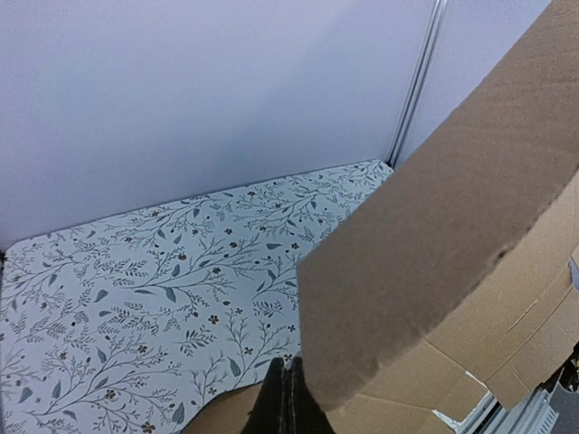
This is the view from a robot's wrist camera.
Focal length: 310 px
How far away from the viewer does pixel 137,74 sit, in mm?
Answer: 476
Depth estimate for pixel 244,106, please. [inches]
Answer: 25.2
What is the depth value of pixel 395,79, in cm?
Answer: 81.6
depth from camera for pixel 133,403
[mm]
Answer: 341
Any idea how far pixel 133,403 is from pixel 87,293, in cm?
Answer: 22.3
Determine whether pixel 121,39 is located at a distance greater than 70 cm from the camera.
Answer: No.
